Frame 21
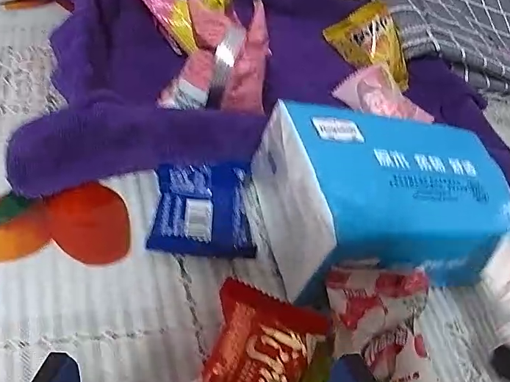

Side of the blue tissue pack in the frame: right.
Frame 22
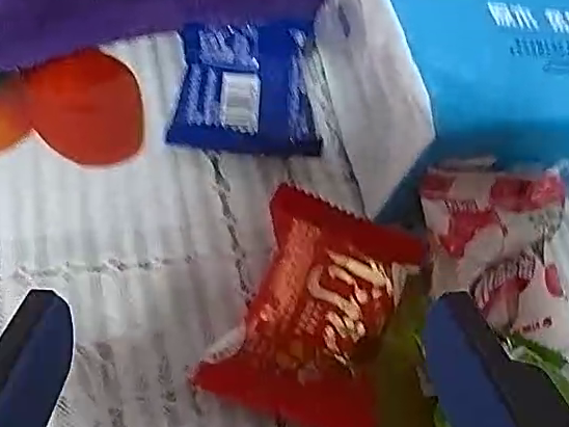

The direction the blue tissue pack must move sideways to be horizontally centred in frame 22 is left.
